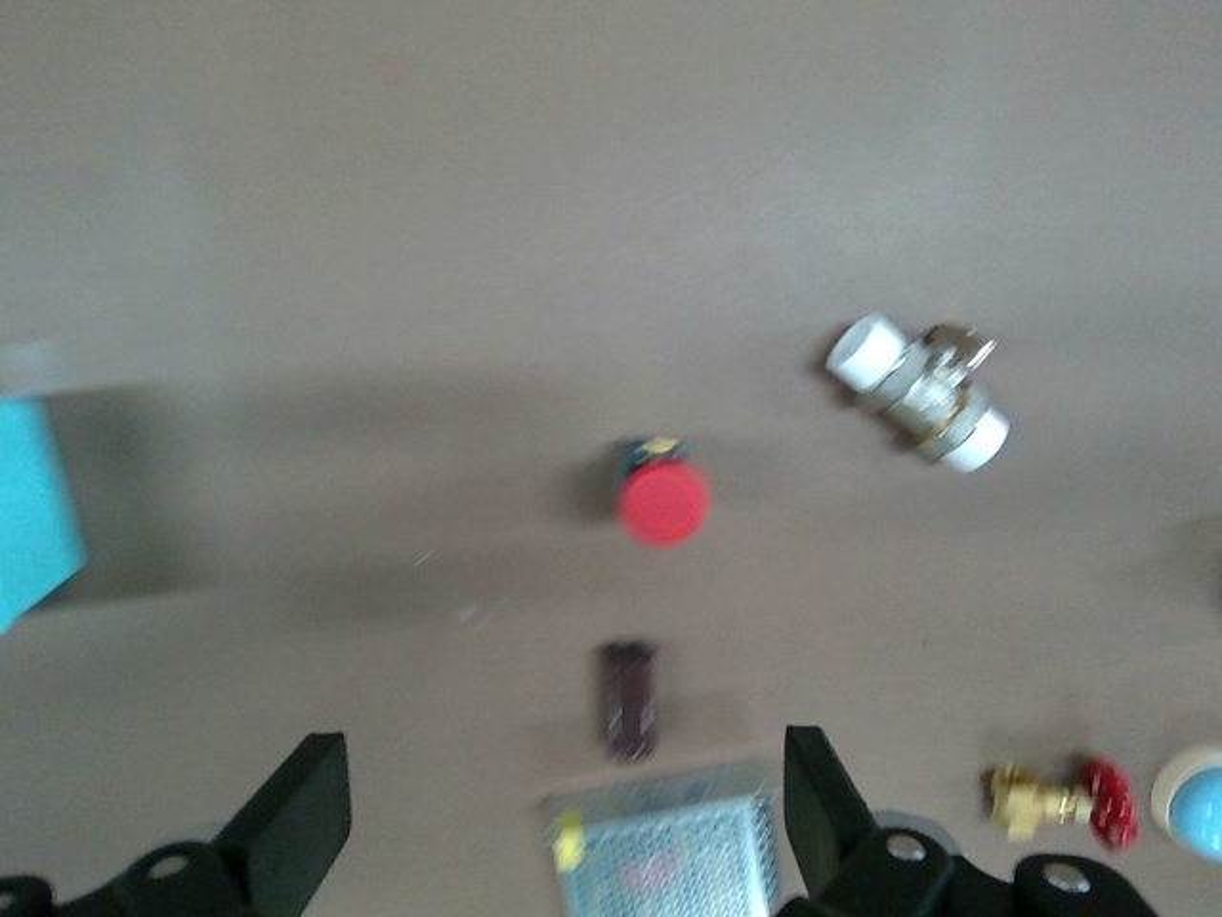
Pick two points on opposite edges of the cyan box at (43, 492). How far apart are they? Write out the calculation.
Physical size ≈ 9.5 cm
Edges: (43, 409), (43, 598)
Apparent size = 598 - 409 = 189 px
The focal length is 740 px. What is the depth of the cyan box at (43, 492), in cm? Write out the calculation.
Depth = focal length × physical size / apparent size = 740 × 9.5 / 189 = 37.2 cm
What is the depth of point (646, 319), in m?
0.386
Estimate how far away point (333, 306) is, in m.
0.371
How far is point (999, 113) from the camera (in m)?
0.381
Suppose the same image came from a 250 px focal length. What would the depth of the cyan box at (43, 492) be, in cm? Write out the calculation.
Depth = focal length × physical size / apparent size = 250 × 9.5 / 189 = 12.6 cm
